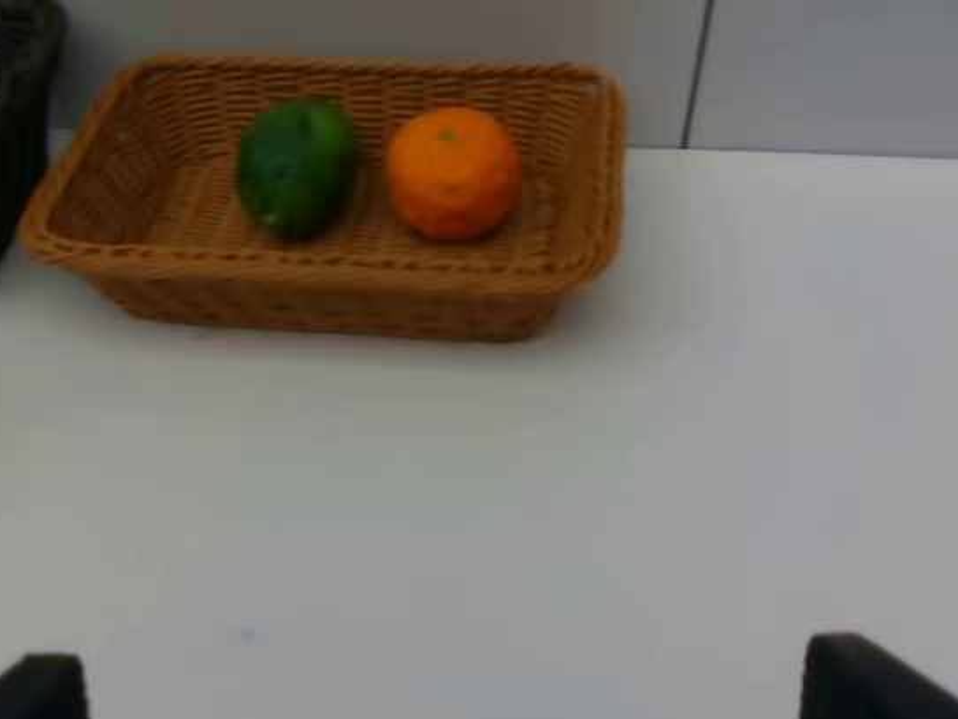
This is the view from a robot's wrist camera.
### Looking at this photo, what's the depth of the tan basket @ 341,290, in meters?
0.520 m.

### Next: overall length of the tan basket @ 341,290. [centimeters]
29.9 cm.

